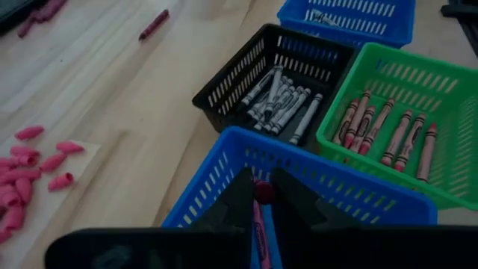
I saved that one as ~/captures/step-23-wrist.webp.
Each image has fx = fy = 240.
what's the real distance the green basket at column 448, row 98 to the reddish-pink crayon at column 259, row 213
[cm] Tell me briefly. Looks like 22.6 centimetres.
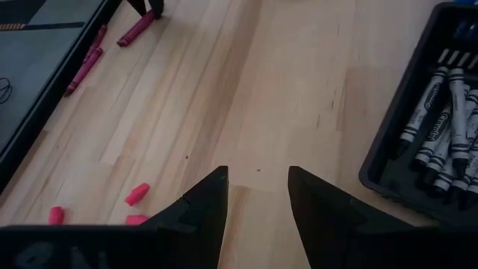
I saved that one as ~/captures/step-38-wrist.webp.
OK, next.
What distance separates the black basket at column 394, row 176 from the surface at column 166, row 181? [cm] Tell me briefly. Just about 20.3 centimetres.
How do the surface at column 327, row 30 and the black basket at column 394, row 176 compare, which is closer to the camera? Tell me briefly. Closer: the black basket at column 394, row 176
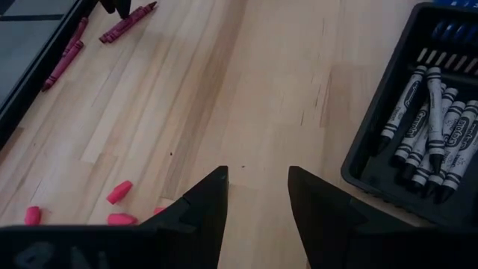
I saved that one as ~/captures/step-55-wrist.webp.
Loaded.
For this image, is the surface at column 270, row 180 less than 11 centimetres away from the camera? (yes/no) no
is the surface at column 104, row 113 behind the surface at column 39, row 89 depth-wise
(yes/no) no
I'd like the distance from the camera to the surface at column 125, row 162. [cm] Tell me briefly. 25.4 centimetres.
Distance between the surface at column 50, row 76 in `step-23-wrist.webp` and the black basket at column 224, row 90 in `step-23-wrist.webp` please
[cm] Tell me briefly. approx 26.7 centimetres
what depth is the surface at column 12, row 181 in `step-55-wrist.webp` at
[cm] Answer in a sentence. It's about 28.2 centimetres away.
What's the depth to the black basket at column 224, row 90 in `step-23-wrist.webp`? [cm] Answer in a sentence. The depth is 25.3 centimetres.
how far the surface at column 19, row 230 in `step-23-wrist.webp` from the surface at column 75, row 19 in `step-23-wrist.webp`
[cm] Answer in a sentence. My estimate is 37.6 centimetres.
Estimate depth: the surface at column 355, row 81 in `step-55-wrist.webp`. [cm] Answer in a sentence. Its depth is about 22.9 centimetres.
